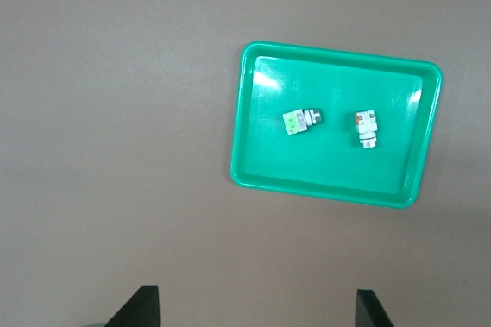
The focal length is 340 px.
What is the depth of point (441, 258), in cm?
64.4
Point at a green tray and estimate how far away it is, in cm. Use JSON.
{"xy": [321, 161], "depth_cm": 61.6}
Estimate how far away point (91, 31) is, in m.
0.587
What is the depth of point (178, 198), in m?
0.647
